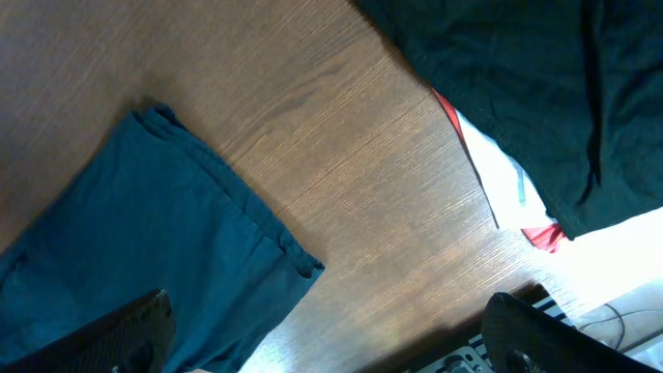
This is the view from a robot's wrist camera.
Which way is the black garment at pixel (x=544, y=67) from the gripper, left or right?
right
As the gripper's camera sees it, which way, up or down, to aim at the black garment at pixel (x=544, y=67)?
up
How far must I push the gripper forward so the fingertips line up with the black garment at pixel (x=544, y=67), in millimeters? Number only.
235
